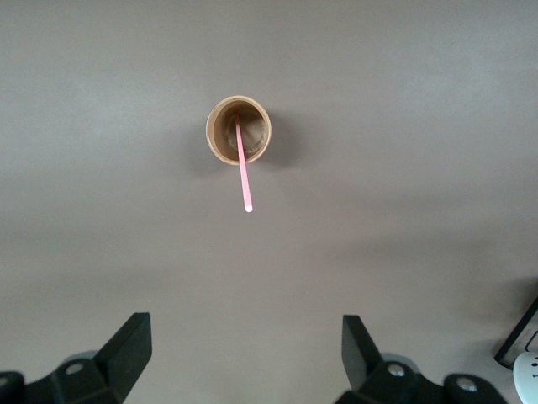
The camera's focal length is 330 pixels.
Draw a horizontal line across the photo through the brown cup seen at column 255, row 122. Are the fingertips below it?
Yes.
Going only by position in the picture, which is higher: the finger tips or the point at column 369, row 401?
In the picture, the finger tips appear higher than the point at column 369, row 401.
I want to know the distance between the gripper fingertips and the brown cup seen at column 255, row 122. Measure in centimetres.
Around 39.1 centimetres, I'd say.
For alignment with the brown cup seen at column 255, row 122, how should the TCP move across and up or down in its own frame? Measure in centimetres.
It's 1.1 centimetres to the left and 14.5 centimetres up.
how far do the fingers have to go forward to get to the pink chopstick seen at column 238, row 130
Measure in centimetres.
31.2 centimetres in the pointing direction.
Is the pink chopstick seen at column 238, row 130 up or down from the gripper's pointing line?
It's up in the gripper's frame.
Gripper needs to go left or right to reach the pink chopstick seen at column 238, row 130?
Should be left.
